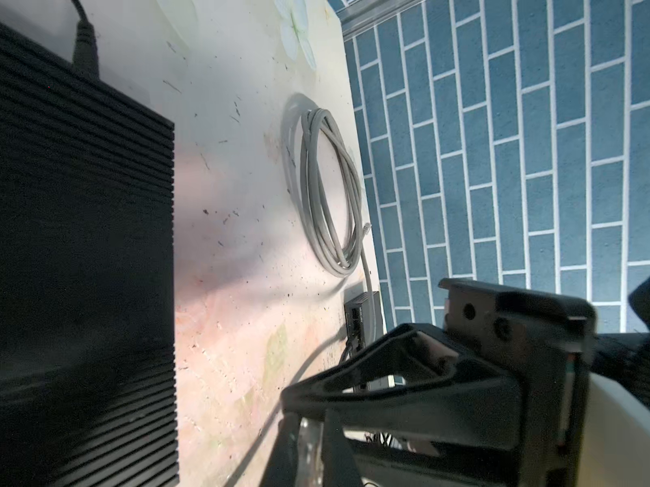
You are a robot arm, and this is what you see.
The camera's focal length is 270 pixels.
range to the spot at [574, 210] (centimeters) = 48.4
range to the spot at [523, 352] (centimeters) = 8.5
range to the spot at [255, 158] (centimeters) = 21.7
range to the spot at [7, 209] (centimeters) = 6.8
range to the spot at [29, 414] (centimeters) = 6.5
